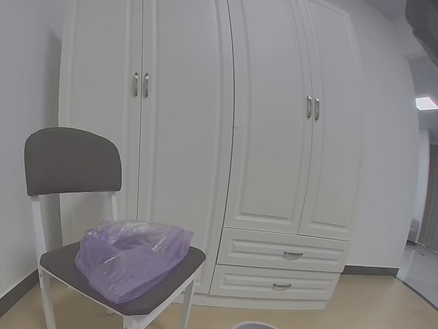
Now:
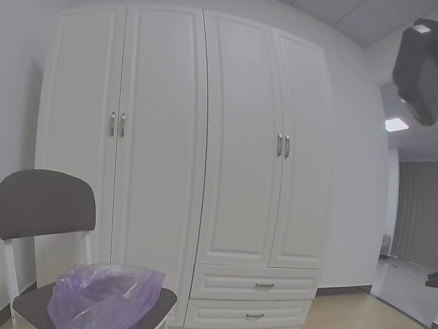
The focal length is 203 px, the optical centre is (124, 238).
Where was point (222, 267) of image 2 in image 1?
[250, 231]
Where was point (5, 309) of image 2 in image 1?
[32, 274]
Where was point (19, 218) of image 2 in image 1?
[45, 173]
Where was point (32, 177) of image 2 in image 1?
[57, 134]
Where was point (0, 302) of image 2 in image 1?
[27, 268]
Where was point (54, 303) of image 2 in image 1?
[82, 253]
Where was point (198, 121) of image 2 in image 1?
[224, 80]
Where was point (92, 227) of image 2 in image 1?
[118, 187]
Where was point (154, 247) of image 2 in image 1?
[181, 209]
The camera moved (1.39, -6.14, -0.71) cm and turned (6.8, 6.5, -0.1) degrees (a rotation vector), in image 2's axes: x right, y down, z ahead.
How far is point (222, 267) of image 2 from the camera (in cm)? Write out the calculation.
Same point in image 1: (250, 231)
Lens distortion: too large to triangulate
Depth by eye ~ 91.8 cm
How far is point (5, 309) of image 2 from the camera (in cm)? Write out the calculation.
Same point in image 1: (32, 274)
Lens distortion: too large to triangulate
Depth by eye ~ 103.9 cm
